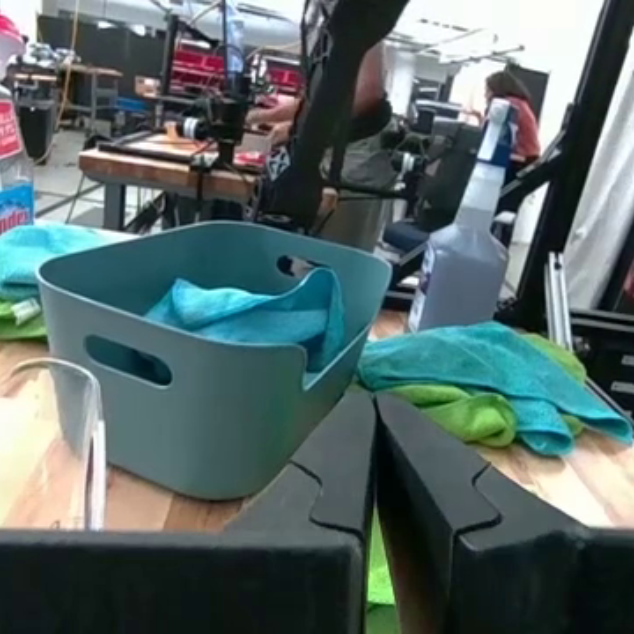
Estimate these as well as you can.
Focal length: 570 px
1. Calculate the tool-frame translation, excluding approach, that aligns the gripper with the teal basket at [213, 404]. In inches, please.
Left 3.1 inches, down 4.2 inches.
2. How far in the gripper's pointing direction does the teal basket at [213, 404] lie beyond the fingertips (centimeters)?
About 20.7 centimeters.
